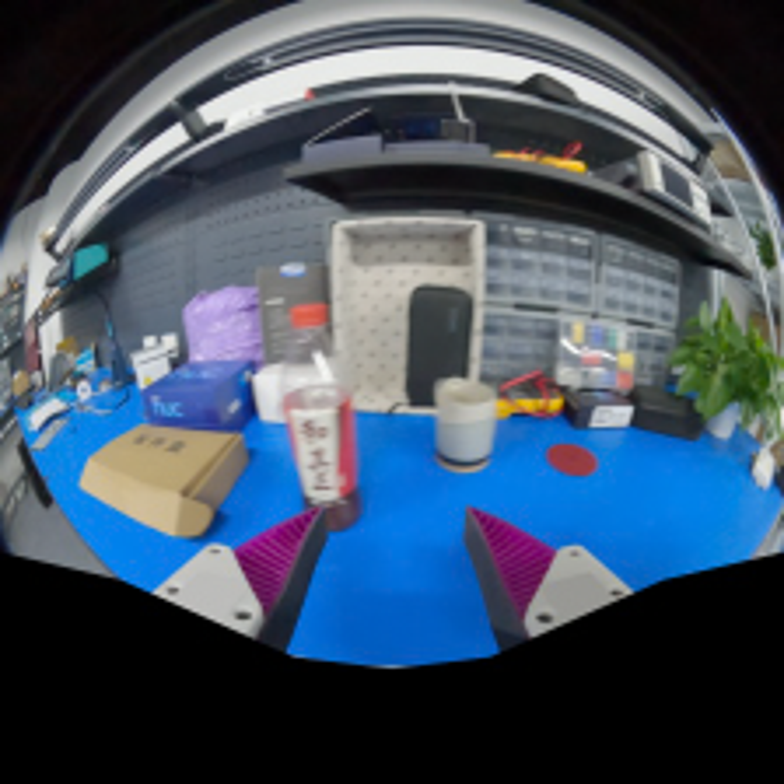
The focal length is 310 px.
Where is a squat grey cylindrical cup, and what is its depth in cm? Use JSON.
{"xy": [467, 428], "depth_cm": 43.7}
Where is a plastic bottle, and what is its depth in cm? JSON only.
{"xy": [323, 442], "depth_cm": 30.4}
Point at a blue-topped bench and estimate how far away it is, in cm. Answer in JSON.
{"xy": [421, 526], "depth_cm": 36.1}
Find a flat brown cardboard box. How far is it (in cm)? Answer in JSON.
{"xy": [162, 477], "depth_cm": 31.7}
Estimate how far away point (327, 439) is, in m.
0.303
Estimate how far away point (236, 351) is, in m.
0.744
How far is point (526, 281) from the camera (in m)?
0.723
